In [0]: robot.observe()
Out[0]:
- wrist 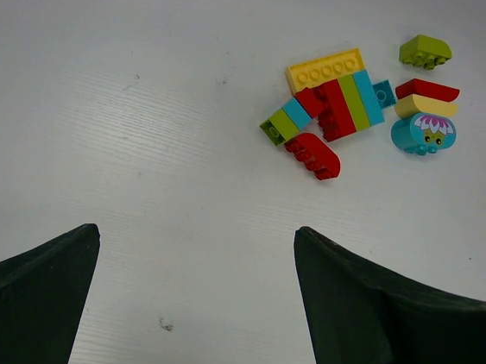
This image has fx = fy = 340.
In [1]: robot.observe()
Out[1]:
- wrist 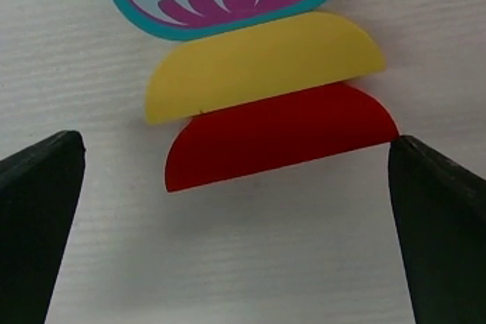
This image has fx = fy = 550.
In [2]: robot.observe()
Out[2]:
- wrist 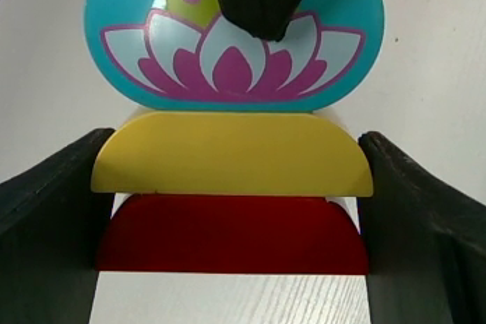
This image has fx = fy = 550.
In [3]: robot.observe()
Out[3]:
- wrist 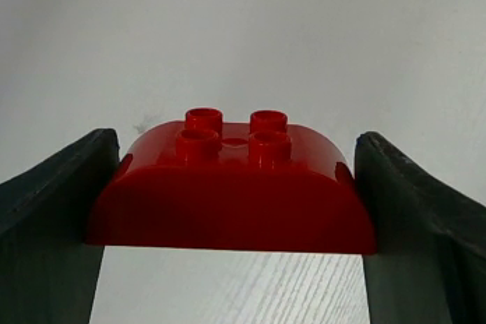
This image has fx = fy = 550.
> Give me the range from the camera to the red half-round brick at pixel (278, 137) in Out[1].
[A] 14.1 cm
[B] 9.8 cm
A
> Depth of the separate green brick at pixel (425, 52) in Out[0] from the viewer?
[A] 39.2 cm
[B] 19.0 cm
A
